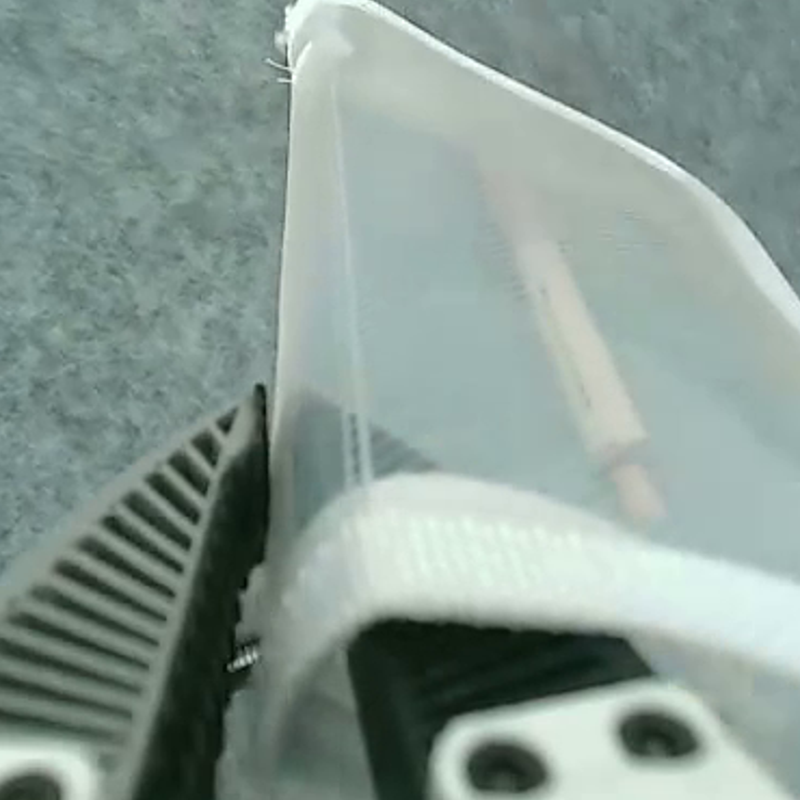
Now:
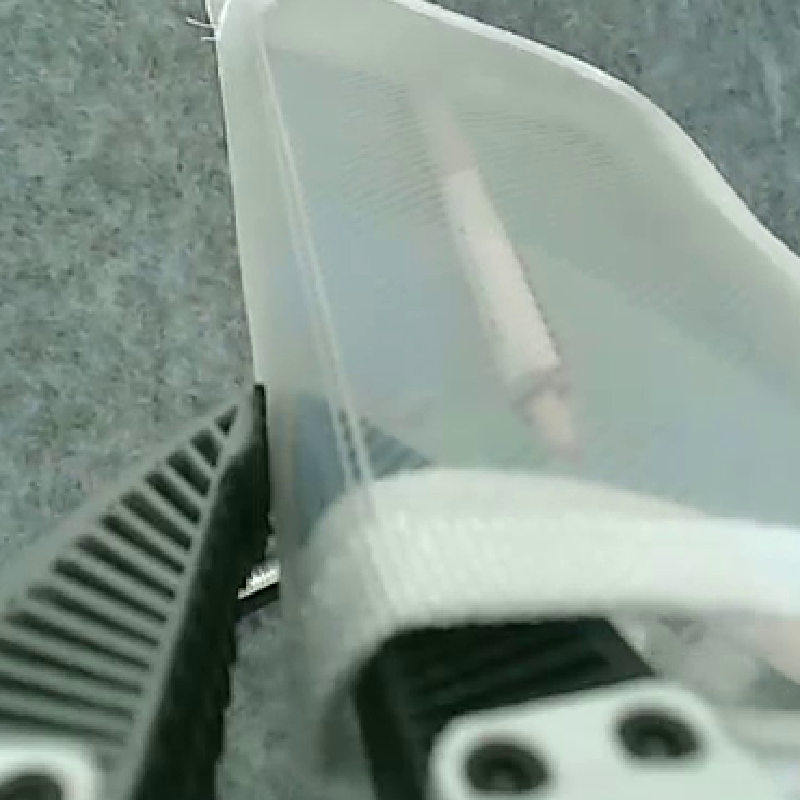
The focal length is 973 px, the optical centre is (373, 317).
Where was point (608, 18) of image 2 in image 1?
[681, 92]
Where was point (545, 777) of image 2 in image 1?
on the gripper
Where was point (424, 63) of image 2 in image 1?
[502, 127]
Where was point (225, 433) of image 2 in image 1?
on the gripper
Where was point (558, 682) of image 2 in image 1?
on the gripper
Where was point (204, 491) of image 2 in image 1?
on the gripper
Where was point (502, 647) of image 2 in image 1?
on the gripper
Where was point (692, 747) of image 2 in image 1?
on the gripper
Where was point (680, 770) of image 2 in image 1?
on the gripper
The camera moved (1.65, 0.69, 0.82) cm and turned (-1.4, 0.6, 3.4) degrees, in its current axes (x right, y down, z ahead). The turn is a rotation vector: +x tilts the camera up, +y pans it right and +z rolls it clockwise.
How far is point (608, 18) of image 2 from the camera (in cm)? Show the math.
Match in image 1: (681, 92)
Lens distortion: small
Corrected for the turn = (681, 92) rotated by (1.4, -0.6, -3.4) degrees = (657, 50)
Parallax in x = 657 − 608 = 49 px
Pixels from centre = 657 − 373 = 284 px
Depth = (focal length × move right − pixels from centre × move ahead) / parallax = (973 × 1.65 − 284 × 0.82) / 49 = (1605.45 − 232.88) / 49 = 1372.57 / 49 = 28.0 cm
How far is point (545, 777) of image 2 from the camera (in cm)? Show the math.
Match in image 1: it moves with the camera, so can't triangulate
Depth ≈ 7.2 cm
